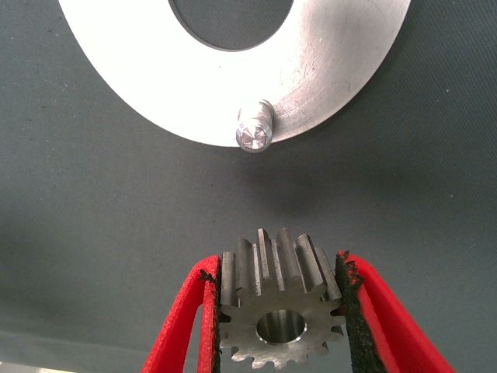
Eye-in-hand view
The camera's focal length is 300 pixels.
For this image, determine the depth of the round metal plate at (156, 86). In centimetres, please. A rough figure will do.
12 cm
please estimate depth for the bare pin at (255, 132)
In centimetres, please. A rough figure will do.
11 cm
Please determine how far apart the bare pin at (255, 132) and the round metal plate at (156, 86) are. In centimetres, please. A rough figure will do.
5 cm
